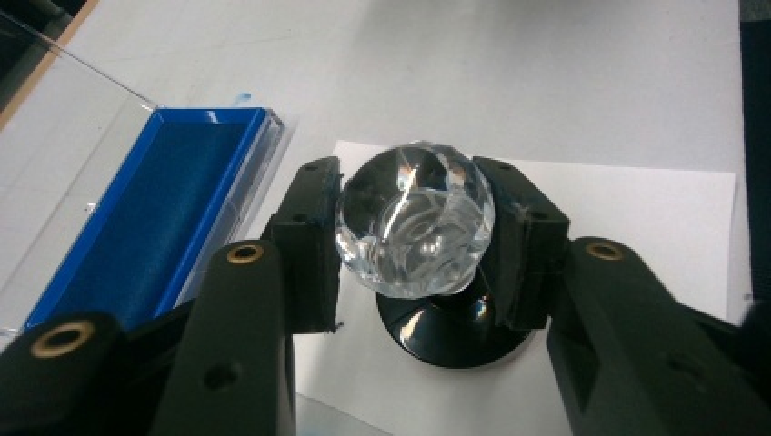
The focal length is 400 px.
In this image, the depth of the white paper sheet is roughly 12 centimetres.
